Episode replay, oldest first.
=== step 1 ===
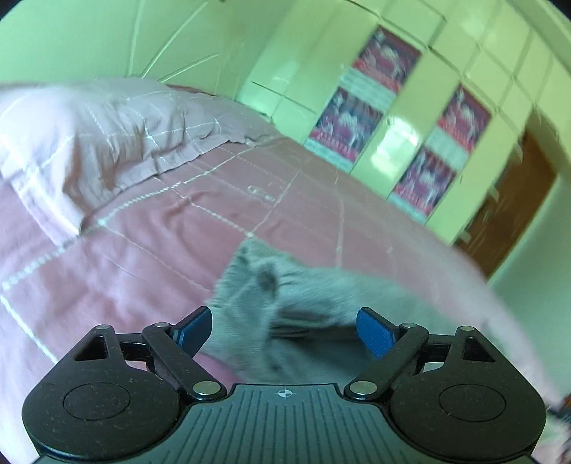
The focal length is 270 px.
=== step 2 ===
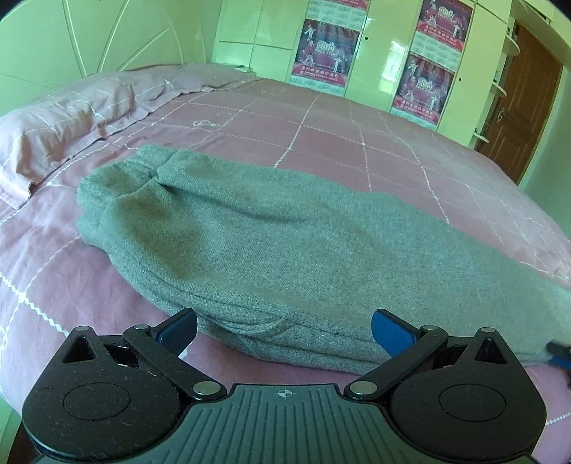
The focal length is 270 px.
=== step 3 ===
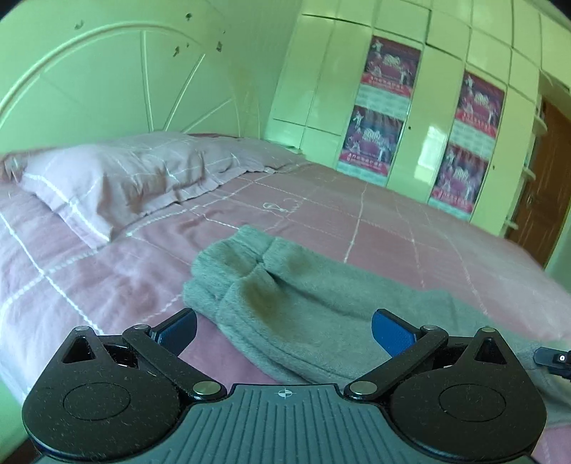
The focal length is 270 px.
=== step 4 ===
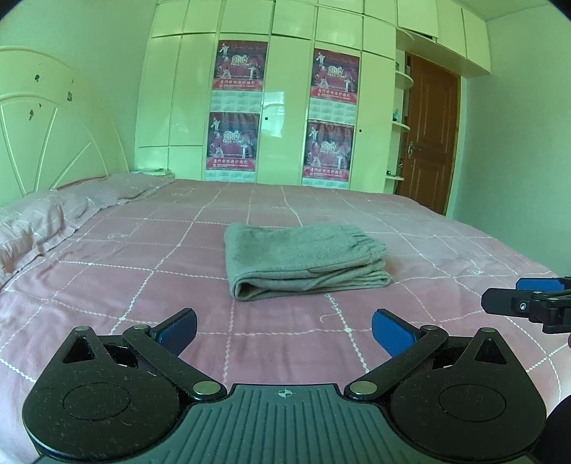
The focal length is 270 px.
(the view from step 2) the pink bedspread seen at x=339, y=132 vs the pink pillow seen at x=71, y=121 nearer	The pink pillow
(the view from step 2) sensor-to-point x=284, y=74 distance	152.4 cm
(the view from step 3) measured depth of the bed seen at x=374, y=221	64.1 cm
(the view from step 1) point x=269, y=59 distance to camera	149.4 cm
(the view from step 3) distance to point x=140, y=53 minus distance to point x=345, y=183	-53.8 cm
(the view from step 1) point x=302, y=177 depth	71.9 cm
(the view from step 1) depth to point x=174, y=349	7.9 cm
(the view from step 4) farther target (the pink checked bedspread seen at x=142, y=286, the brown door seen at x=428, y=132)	The brown door
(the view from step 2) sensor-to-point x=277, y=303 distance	14.8 cm
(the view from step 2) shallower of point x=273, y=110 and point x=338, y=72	Point x=273, y=110
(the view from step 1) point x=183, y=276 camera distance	23.5 cm
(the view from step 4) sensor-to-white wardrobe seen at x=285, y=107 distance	175.1 cm
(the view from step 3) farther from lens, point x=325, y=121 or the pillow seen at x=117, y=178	Point x=325, y=121
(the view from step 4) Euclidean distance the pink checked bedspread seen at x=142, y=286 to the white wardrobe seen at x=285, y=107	173.6 cm
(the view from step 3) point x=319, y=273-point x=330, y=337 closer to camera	Point x=330, y=337
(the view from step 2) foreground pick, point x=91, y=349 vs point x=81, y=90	Point x=91, y=349
